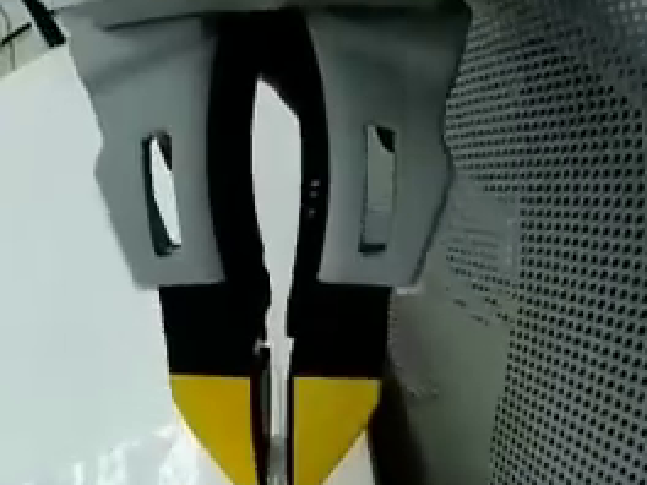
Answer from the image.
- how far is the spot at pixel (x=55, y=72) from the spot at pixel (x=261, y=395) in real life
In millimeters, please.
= 674
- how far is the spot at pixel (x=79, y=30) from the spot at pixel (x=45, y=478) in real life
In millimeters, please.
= 237
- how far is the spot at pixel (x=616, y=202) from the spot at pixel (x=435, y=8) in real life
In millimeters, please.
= 75
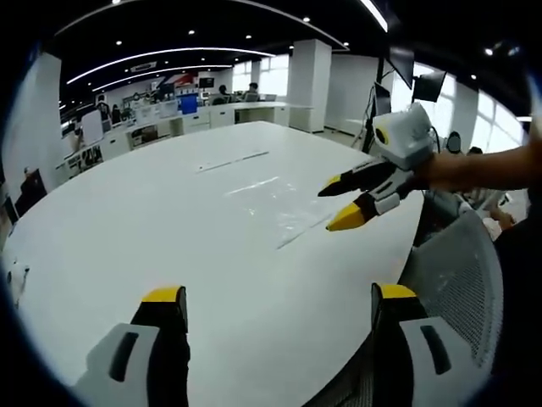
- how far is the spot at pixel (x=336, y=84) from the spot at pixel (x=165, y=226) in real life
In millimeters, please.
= 5552
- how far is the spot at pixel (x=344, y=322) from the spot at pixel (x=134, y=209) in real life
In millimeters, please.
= 513
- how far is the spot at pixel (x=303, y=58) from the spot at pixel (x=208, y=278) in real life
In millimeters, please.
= 5049
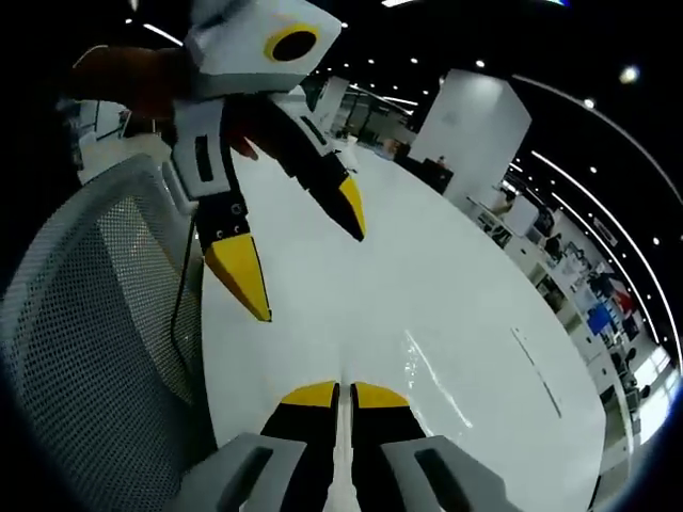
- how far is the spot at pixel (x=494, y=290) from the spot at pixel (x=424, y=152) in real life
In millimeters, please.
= 2646
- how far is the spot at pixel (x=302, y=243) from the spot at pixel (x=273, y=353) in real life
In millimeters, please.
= 199
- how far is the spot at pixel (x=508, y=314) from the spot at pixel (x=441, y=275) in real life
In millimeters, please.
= 240
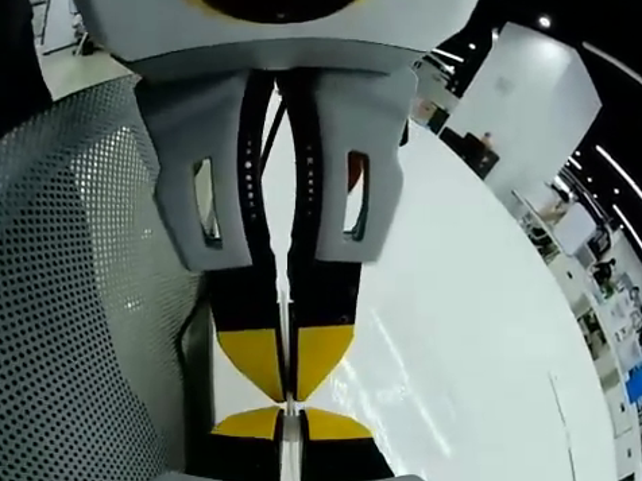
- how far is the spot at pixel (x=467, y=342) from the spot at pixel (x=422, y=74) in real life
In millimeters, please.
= 5748
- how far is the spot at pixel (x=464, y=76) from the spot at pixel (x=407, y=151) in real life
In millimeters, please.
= 2721
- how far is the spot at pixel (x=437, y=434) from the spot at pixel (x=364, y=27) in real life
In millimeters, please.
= 292
